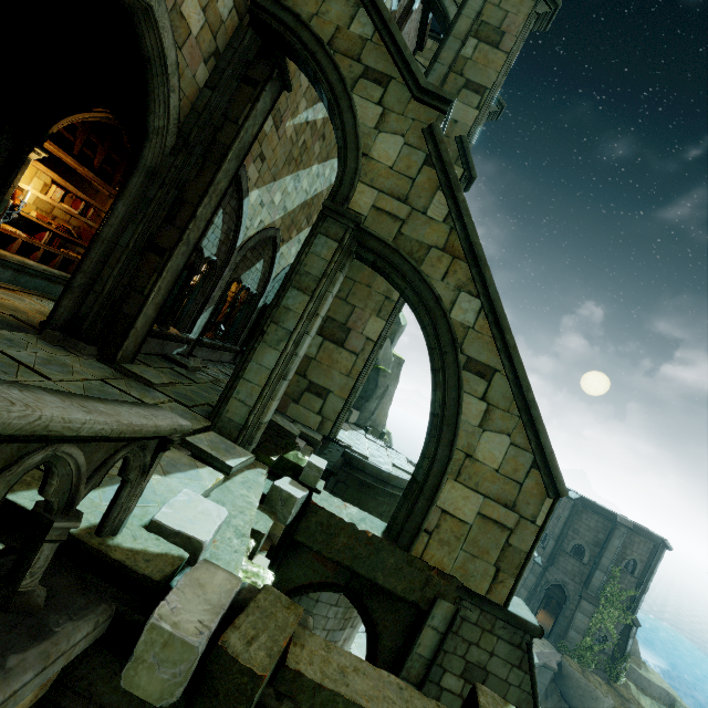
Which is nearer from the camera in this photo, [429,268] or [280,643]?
[280,643]

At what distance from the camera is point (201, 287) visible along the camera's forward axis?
10.6 m

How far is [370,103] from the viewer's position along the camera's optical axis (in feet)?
22.4

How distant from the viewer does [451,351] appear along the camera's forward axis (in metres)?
6.55

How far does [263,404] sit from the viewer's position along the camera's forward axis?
6527mm

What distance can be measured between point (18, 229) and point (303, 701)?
11.5m

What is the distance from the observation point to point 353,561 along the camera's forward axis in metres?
6.27

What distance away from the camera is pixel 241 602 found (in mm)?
2928

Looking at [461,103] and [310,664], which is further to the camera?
[461,103]

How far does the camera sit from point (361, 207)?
6.70 m

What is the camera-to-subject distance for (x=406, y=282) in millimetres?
6711

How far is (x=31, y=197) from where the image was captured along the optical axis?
28.4ft

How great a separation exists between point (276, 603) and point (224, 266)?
1008 centimetres

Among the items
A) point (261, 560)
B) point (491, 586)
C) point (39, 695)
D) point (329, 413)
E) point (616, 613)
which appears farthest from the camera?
point (616, 613)

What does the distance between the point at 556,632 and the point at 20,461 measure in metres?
33.0

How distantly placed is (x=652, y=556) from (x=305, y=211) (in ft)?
103

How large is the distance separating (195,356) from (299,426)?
13.8ft

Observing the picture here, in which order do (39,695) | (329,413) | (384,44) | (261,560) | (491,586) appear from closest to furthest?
(39,695)
(261,560)
(491,586)
(384,44)
(329,413)

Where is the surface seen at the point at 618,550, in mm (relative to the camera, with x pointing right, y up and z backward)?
(17962, -13312, -24000)

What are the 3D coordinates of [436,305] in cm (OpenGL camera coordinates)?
(154, 90, -661)

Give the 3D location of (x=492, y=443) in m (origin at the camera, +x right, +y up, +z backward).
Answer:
(2.51, -1.61, -6.39)

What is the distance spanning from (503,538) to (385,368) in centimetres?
1132

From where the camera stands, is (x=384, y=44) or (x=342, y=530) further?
(x=384, y=44)
